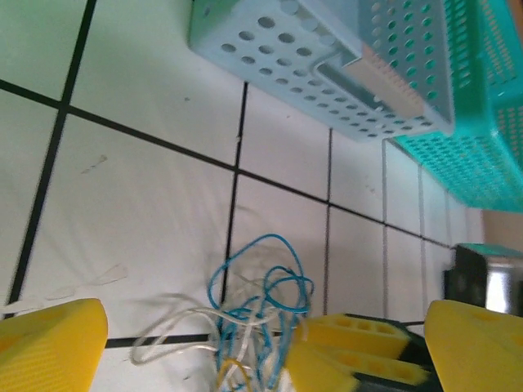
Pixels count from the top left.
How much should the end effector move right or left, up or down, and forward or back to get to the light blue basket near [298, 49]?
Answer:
right: 1.9 cm, up: 6.7 cm and forward: 12.6 cm
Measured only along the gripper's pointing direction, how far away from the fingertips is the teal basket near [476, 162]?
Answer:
26.7 cm
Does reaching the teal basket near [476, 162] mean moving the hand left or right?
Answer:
right
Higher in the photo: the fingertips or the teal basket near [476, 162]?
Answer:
the teal basket near [476, 162]
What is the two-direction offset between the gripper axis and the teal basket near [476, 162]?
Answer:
right: 23.7 cm and down: 5.1 cm
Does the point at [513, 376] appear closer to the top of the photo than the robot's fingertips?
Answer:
no
